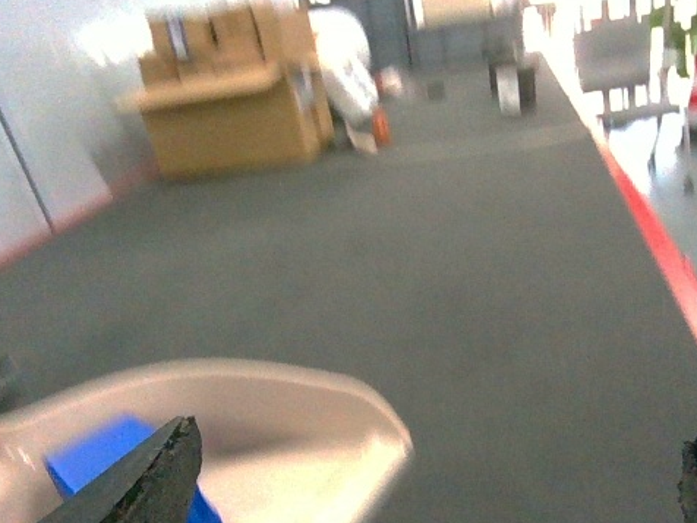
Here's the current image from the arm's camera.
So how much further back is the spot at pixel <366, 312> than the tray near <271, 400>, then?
0.48 m

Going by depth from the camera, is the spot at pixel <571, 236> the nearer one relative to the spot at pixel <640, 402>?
No

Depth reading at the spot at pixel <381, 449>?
0.26 m

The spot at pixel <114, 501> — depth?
0.08 m

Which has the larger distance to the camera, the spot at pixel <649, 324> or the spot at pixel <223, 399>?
The spot at pixel <649, 324>

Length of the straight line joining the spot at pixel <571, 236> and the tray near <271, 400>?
0.69 m

